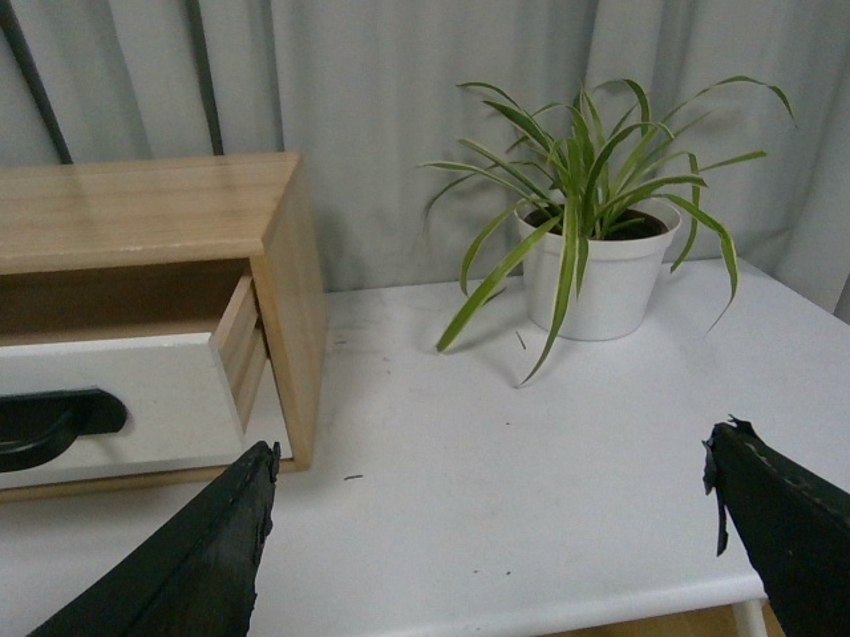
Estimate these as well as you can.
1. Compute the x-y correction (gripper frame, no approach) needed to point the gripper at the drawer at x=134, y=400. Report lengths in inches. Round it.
left: 6in, down: 4in
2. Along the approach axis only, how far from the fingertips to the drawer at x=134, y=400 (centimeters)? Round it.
approx. 14cm
